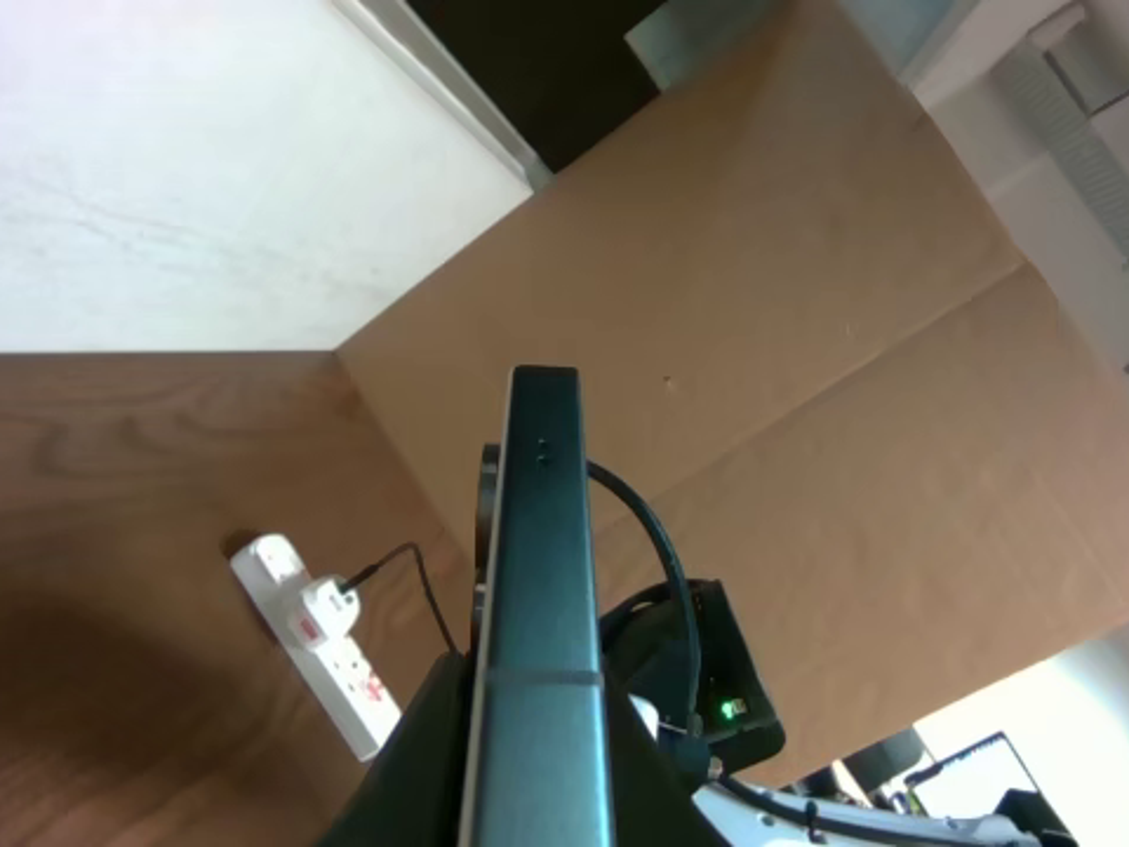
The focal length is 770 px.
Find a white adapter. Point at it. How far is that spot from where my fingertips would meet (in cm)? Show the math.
Where the fingertips would meet: pixel (518, 695), depth ≈ 9.5 cm
White adapter: pixel (309, 610), depth ≈ 60.7 cm
Forward = object depth - fingertip depth = 60.7 - 9.5 = 51.2 cm
Right of the fingertips ≈ -17.1 cm
Down from the fingertips ≈ 11.3 cm
Total distance = √(forward² + right² + down²) = √(51.2² + (-17.1)² + 11.3²) = 55.2 cm
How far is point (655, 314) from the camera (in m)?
0.945
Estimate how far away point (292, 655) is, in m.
0.632
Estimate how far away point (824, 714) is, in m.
0.933
